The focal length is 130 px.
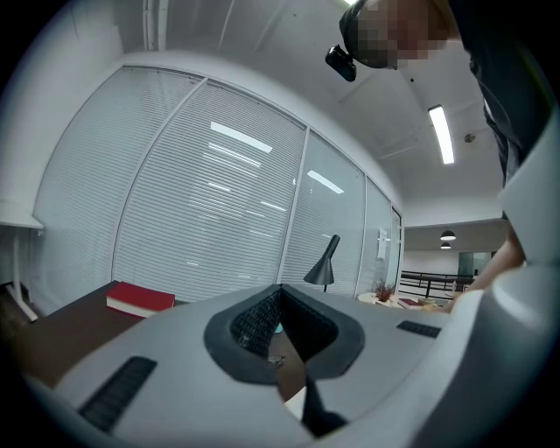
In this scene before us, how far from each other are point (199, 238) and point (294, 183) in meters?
0.811

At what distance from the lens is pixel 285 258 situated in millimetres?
971

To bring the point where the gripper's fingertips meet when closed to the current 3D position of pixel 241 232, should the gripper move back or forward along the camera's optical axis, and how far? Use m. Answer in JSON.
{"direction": "forward", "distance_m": 0.733}

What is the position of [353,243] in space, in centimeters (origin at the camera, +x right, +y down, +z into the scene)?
(84.7, 23.9, 141.7)

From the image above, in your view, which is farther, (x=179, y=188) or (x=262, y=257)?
(x=262, y=257)

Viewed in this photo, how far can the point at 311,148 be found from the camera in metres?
1.211

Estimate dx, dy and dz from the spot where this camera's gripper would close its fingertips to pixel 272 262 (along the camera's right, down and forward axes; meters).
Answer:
(-0.062, 0.233, 0.818)

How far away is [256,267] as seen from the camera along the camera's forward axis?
34.32 inches

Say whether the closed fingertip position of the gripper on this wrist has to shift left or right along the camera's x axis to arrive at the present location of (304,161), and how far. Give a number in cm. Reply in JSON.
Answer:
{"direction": "right", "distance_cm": 21.0}

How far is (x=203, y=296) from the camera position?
0.689 m

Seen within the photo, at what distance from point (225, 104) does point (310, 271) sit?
1.363 m

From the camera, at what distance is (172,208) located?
65.4 cm

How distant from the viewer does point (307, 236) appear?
3.565 ft

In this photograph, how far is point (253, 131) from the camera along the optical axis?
0.923 meters

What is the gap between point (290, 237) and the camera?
1006 millimetres

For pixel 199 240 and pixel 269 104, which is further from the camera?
pixel 269 104

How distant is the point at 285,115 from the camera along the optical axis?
3.568 feet

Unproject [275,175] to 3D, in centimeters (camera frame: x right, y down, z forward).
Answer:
(-3.8, -36.9, 98.7)

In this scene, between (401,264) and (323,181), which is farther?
(401,264)

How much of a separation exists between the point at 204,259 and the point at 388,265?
9.386ft

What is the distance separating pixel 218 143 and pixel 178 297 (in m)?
1.028

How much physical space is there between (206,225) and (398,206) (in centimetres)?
377.2

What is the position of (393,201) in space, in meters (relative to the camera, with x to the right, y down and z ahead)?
(2.429, -0.463, 2.320)

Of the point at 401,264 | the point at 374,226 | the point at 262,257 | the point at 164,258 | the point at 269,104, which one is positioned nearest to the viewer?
the point at 164,258

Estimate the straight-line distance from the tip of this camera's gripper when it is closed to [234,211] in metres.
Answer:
0.792

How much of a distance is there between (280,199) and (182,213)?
670 mm

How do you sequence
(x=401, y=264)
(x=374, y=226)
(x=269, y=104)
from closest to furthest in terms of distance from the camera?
(x=269, y=104) < (x=374, y=226) < (x=401, y=264)
